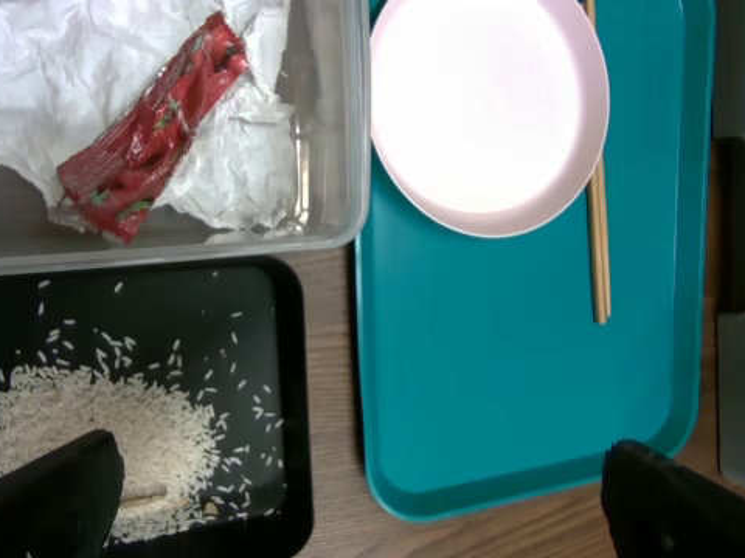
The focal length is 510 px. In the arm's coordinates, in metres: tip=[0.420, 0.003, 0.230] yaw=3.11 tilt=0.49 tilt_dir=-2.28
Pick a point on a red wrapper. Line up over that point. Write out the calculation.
Red wrapper: at (117, 175)
Spot straight below the gripper: (244, 304)
Error right in the picture ~ -0.064 m
Error up in the picture ~ 0.070 m
Picture right, in the arm's axes = (cos(yaw), sin(yaw)) = (cos(3.11), sin(3.11)) = (-1.000, 0.032)
Picture up, in the arm's axes = (-sin(yaw), cos(yaw)) = (-0.032, -1.000)
Move = error right * picture right + error up * picture up = -0.064 * (-1.000, 0.032) + 0.070 * (-0.032, -1.000) = (0.062, -0.072) m
Target = tip + move = (0.420, 0.003) + (0.062, -0.072) = (0.482, -0.069) m
Distance to move = sqrt(0.062**2 + (-0.072)**2) = 0.095 m
Already lined up (within 0.02 m)? 0.095 >= 0.02, so no
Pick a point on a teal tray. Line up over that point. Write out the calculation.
Teal tray: at (506, 386)
Spot straight below the gripper: (244, 304)
Error right in the picture ~ 0.196 m
Error up in the picture ~ -0.069 m
Picture right, in the arm's axes = (cos(yaw), sin(yaw)) = (cos(3.11), sin(3.11)) = (-1.000, 0.032)
Picture up, in the arm's axes = (-sin(yaw), cos(yaw)) = (-0.032, -1.000)
Move = error right * picture right + error up * picture up = 0.196 * (-1.000, 0.032) + (-0.069) * (-0.032, -1.000) = (-0.194, 0.075) m
Target = tip + move = (0.420, 0.003) + (-0.194, 0.075) = (0.226, 0.078) m
Distance to move = sqrt((-0.194)**2 + 0.075**2) = 0.208 m
Already lined up (within 0.02 m)? 0.208 >= 0.02, so no
